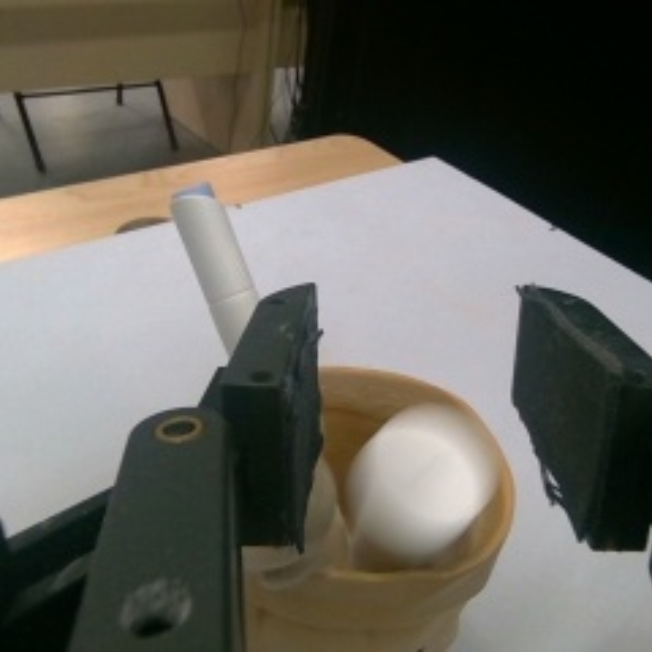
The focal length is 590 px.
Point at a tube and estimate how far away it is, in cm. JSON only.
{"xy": [215, 267], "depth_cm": 11.5}
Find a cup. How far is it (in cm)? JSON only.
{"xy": [463, 599], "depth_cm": 14.1}
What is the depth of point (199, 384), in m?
0.263
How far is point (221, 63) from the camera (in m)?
1.550
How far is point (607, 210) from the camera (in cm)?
93.2
